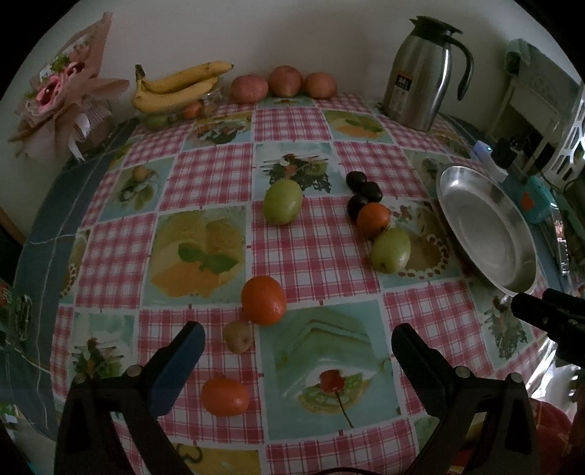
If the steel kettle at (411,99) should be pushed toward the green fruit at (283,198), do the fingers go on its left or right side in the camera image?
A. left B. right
B

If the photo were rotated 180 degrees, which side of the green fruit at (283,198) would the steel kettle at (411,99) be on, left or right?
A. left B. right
A

